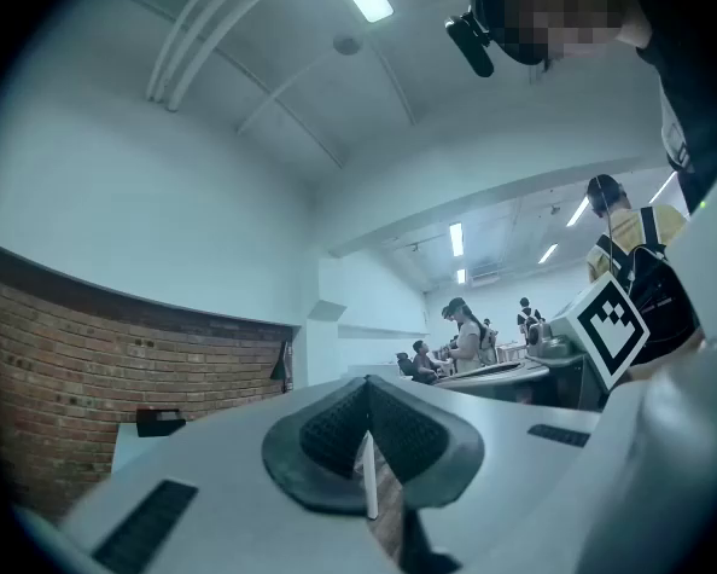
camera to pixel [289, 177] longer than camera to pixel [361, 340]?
nope

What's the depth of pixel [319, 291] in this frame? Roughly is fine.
5 feet

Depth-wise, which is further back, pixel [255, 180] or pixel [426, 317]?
pixel [426, 317]

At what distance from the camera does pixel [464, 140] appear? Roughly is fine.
4 feet

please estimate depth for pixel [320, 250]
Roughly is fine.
6 feet

